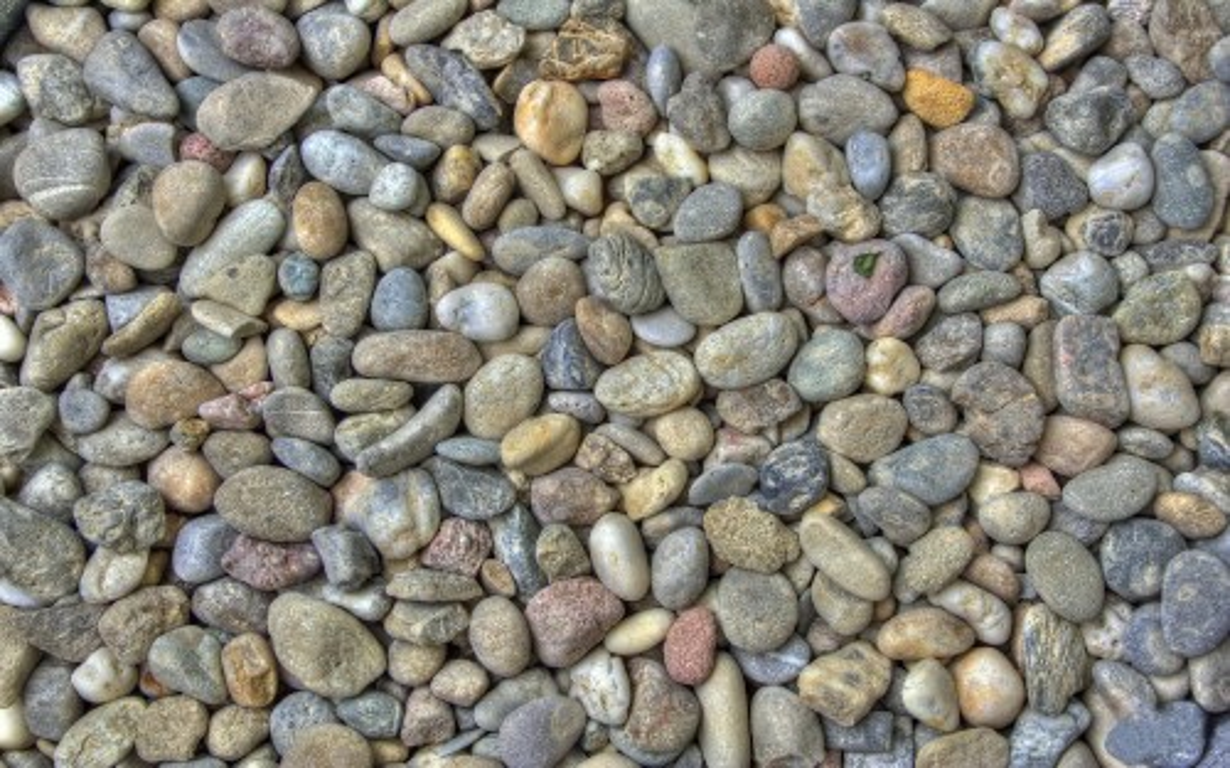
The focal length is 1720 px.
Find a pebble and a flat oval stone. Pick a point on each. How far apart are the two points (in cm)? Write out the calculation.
Pebble: pixel (323, 646), depth ≈ 57.6 cm
Flat oval stone: pixel (416, 355), depth ≈ 58.9 cm
Gap in the image plane ≈ 10.2 cm
Depth gap = 58.9 - 57.6 = 1.3 cm
Straight-line distance = √(gap in the image plane² + depth gap²) = √(10.2² + 1.3²) = 10.3 cm
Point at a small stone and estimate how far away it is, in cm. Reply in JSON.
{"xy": [254, 109], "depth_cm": 59.9}
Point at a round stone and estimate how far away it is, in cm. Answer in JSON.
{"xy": [274, 505], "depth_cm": 58.3}
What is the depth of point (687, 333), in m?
0.596
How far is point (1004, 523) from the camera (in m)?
0.579
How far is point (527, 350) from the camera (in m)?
0.603
